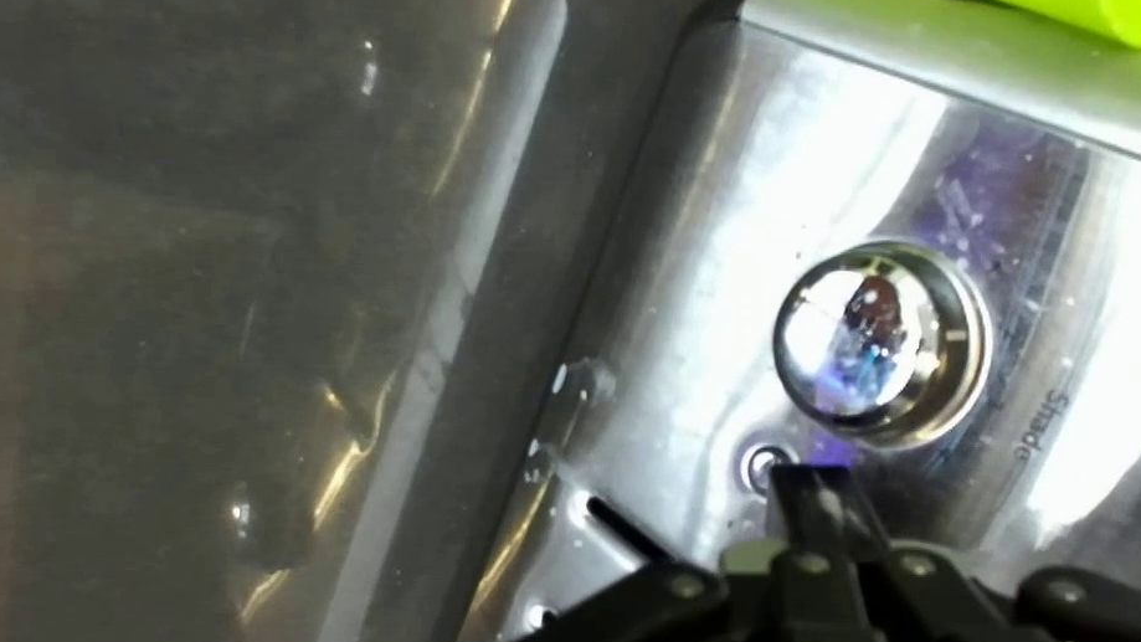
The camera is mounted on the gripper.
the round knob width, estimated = 0.039 m.
